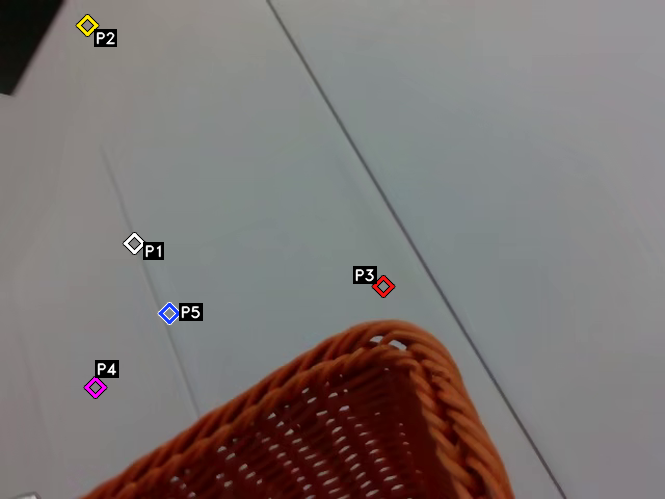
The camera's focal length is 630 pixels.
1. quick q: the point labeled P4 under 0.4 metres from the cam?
No.
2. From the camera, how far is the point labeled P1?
Estimated at 0.947 metres.
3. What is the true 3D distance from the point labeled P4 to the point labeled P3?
Around 0.542 metres.
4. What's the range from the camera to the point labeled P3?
The depth is 0.659 metres.
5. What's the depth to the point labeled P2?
Somewhere near 1.103 metres.
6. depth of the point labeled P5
The point labeled P5 sits about 0.874 metres away.
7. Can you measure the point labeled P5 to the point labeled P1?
I get 0.142 metres.
